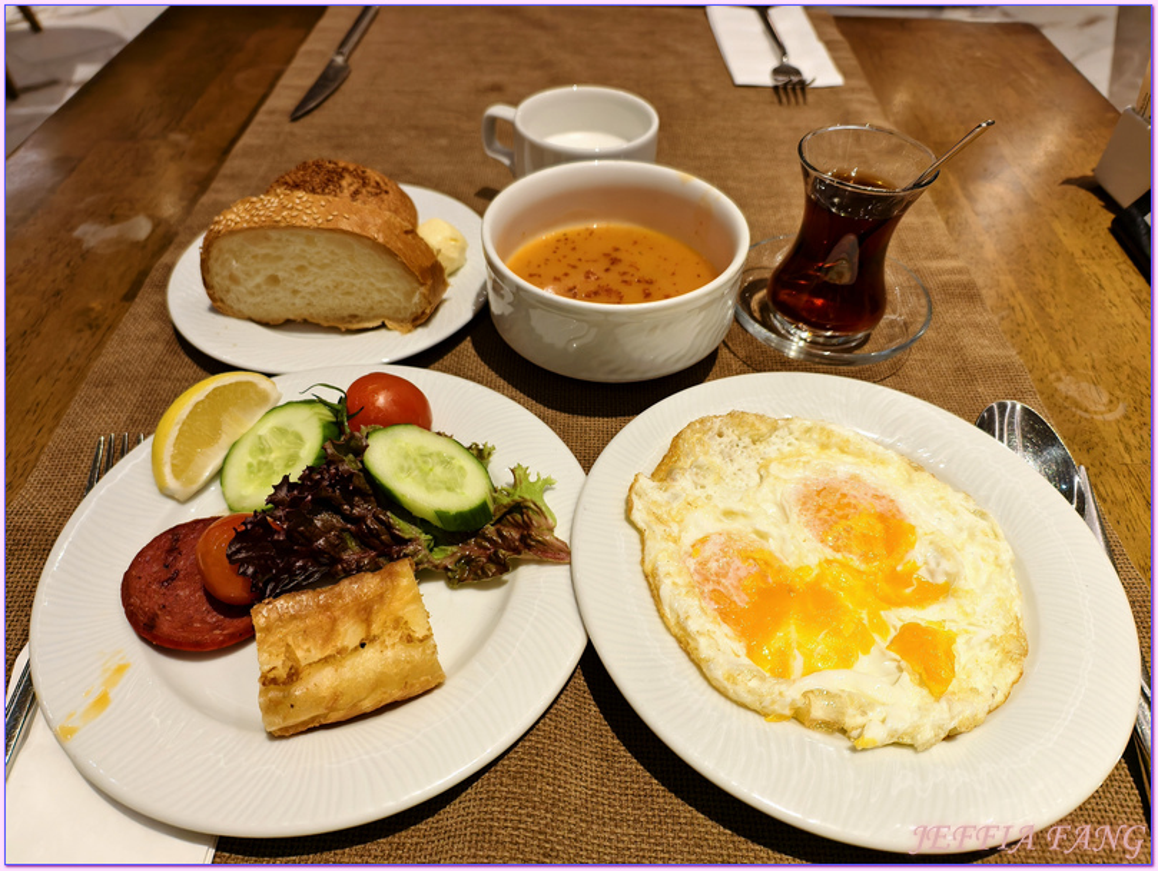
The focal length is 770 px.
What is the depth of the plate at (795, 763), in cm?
30.3
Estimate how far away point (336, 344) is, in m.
0.416
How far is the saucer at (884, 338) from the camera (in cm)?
42.3
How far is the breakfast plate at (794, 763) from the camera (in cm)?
30.3
